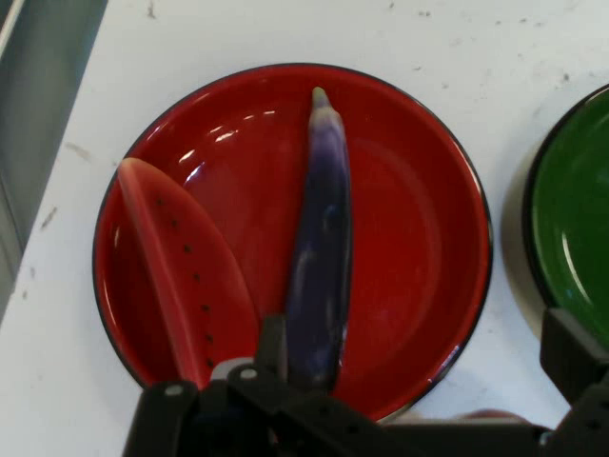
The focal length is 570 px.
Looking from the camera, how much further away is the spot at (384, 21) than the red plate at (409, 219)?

approximately 0.058 m

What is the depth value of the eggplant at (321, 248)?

approximately 0.346 m

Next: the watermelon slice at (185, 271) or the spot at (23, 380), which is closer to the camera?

the watermelon slice at (185, 271)

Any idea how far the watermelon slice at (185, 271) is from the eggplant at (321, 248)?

approximately 0.082 m

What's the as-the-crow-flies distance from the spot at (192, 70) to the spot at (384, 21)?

approximately 0.152 m

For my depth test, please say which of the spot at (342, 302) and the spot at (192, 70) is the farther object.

the spot at (192, 70)

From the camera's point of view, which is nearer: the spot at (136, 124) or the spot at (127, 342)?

the spot at (127, 342)

